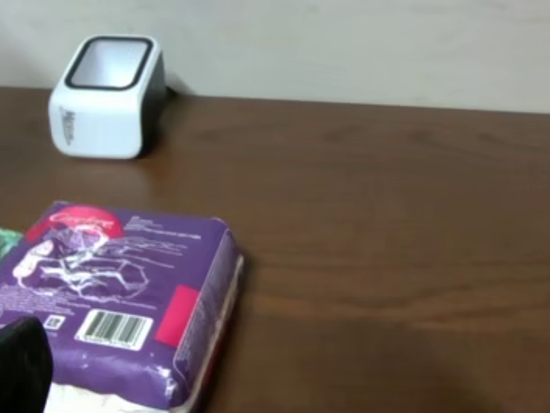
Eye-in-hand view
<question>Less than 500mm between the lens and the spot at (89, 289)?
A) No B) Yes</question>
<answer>B</answer>
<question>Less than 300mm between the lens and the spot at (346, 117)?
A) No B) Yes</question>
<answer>A</answer>
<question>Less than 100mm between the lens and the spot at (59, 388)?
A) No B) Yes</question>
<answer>A</answer>
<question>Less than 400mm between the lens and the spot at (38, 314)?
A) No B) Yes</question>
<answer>B</answer>
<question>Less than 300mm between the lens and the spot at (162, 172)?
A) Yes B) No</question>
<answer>B</answer>
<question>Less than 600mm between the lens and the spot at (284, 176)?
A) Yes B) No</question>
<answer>A</answer>
